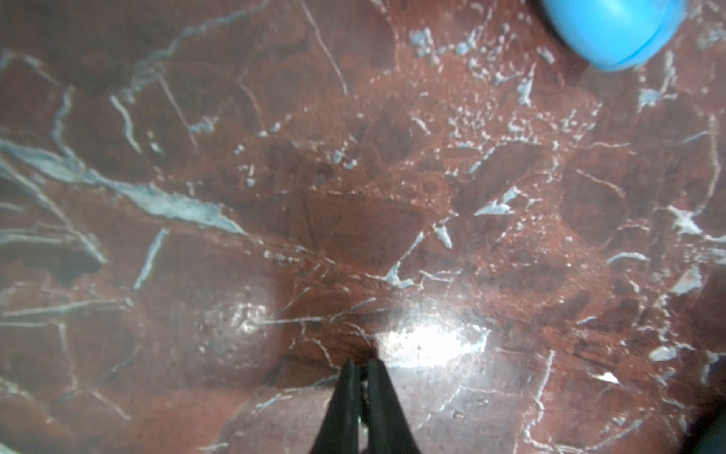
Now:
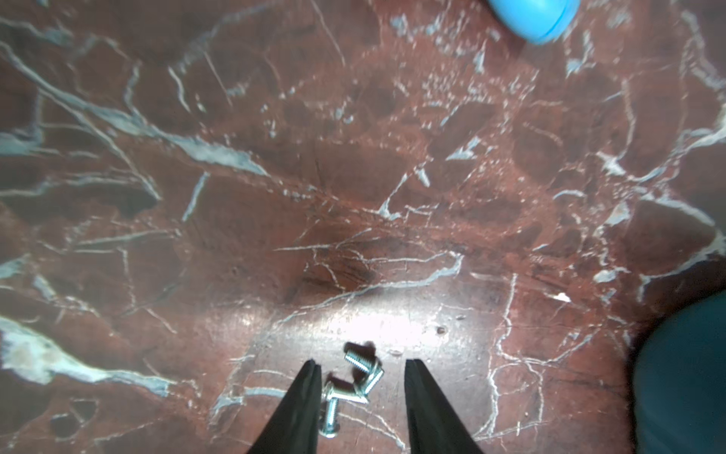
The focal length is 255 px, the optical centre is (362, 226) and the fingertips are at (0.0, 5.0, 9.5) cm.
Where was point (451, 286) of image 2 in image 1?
[472, 365]
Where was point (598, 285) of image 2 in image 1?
[655, 364]
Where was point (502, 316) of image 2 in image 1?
[534, 399]
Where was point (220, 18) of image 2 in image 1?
[180, 31]
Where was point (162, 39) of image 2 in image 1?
[101, 57]
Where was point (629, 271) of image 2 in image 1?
[694, 348]
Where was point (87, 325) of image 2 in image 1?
[19, 411]
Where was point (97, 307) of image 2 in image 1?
[30, 390]
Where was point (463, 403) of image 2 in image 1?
out of view
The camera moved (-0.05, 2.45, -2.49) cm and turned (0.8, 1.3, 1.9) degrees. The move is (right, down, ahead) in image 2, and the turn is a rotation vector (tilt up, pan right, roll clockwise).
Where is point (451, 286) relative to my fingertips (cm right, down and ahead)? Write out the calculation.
Match in image 1: (472, 365)
Lens distortion: small
With the camera's turn undone = (472, 365) rotated by (-0.8, -1.3, -1.9) degrees = (471, 365)
Shift in y = 365 - 286 = 79 px
Pixels from centre = 365 - 226 = 139 px
Depth = (focal length * move down - pixels from centre * move ahead) / shift = (255 * 2.45 - 139 * (-2.49)) / 79 = (624.75 - (-346.11)) / 79 = 970.86 / 79 = 12.3 cm
Right of the camera ≈ 4.3 cm
Down from the camera ≈ 2.7 cm
From the fingertips = (right, down, depth) - fingertips = (4.3, 2.7, 12.3) - (0.0, 5.0, 9.5) = (4.3, -2.3, 2.8) cm
Would closing now pinch that exact spot? no
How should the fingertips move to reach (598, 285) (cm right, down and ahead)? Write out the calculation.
Match in image 1: (655, 364)
Lens distortion: small
With the camera's turn undone = (655, 364) rotated by (-0.8, -1.3, -1.9) degrees = (648, 355)
Shift in y = 355 - 285 = 70 px
Pixels from centre = 355 - 226 = 129 px
Depth = (focal length * move down - pixels from centre * move ahead) / shift = (255 * 2.45 - 129 * (-2.49)) / 70 = (624.75 - (-321.21)) / 70 = 945.96 / 70 = 13.5 cm
Right of the camera ≈ 12.6 cm
Down from the camera ≈ 2.9 cm
From the fingertips = (right, down, depth) - fingertips = (12.6, 2.9, 13.5) - (0.0, 5.0, 9.5) = (12.6, -2.1, 4.0) cm
Would closing now pinch that exact spot? no
